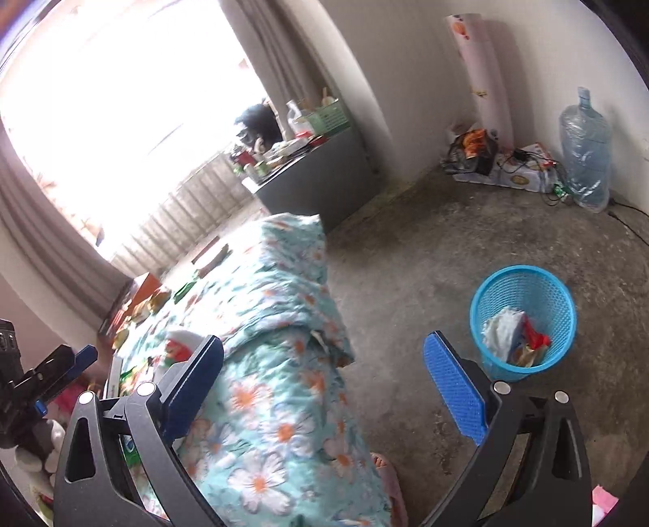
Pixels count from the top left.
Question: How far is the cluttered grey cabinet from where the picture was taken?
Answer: 1.121 meters

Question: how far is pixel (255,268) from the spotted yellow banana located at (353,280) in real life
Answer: I can't tell, because I don't see any spotted yellow banana.

